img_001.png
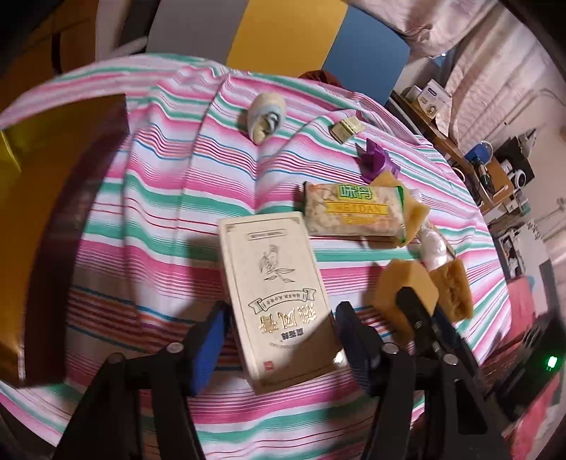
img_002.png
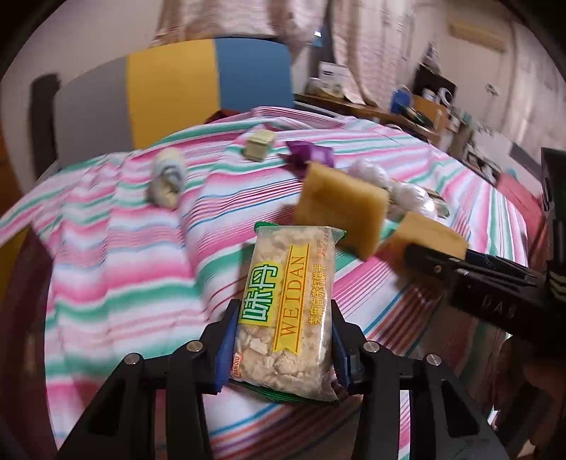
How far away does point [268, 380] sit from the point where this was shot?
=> 82 mm
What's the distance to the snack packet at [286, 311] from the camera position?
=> 97 mm
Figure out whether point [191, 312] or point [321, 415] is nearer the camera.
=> Point [321, 415]
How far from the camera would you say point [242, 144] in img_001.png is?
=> 229 mm
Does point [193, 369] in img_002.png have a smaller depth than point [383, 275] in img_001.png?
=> Yes
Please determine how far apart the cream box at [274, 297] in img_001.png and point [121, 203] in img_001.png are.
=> 154 mm
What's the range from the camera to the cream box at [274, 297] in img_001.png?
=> 110 mm
